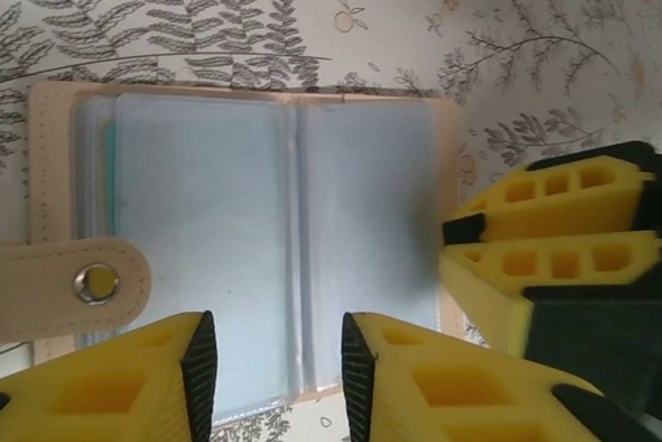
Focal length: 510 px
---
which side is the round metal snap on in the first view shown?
Left
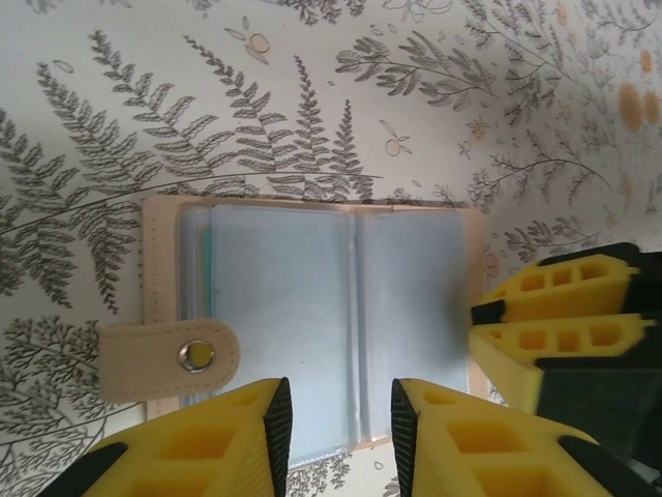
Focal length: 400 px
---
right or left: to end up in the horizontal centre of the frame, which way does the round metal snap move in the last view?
Right
